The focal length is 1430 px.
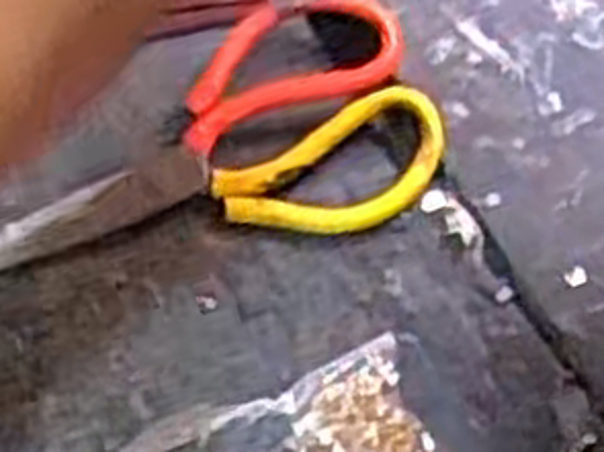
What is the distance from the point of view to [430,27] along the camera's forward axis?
0.701m

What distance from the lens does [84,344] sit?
673 mm

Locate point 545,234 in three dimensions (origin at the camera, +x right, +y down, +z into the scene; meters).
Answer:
(0.116, 0.004, 0.672)

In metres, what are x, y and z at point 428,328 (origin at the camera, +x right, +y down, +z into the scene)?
(0.059, 0.048, 0.665)

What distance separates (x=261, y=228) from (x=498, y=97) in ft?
0.435

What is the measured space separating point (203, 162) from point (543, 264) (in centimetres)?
16.9

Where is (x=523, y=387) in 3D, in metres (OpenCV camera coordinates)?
(0.103, 0.075, 0.655)

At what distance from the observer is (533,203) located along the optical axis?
2.224ft

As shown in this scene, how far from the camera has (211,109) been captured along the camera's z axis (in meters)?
0.689

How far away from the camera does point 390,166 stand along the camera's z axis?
683 mm

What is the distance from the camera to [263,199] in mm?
683

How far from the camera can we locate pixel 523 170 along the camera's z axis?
2.241ft

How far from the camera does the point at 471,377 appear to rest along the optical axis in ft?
2.152

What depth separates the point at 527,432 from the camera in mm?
645

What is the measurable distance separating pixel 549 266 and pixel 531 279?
1.1 centimetres

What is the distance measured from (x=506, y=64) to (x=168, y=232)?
184mm

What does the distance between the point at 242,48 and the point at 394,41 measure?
0.239 ft

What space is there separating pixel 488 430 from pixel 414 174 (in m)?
0.126
